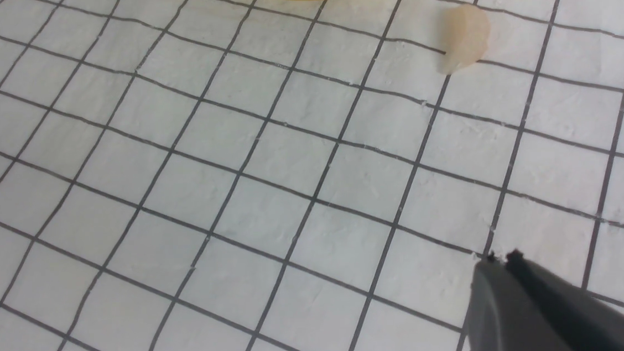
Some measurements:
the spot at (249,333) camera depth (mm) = 266
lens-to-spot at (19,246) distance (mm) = 306
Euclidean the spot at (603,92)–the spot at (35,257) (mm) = 352
